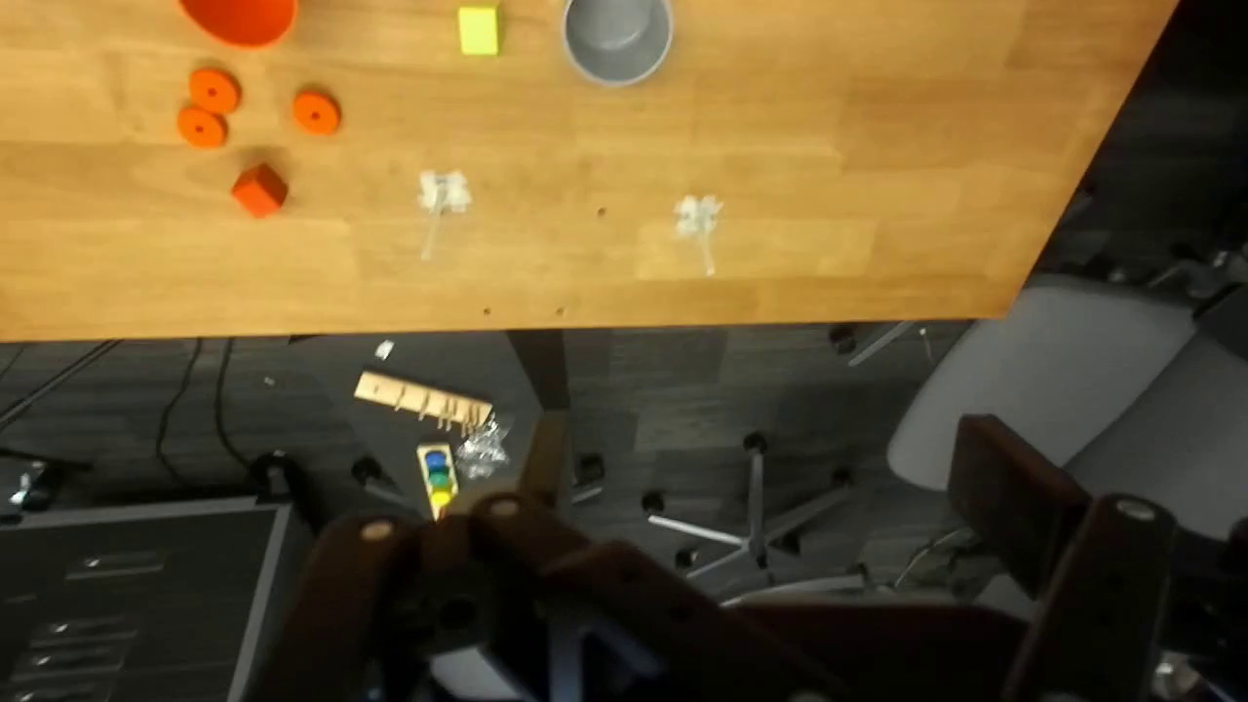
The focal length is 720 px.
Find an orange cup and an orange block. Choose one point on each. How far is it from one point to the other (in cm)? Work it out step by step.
Orange cup: pixel (257, 30), depth ≈ 51.1 cm
Orange block: pixel (257, 186), depth ≈ 61.6 cm
Gap in the image plane ≈ 10.2 cm
Depth gap = 61.6 - 51.1 = 10.5 cm
Distance = √(gap in the image plane² + depth gap²) = √(10.2² + 10.5²) = 14.6 cm
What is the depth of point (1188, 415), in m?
1.22
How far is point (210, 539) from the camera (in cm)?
184.2
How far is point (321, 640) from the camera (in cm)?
8.6
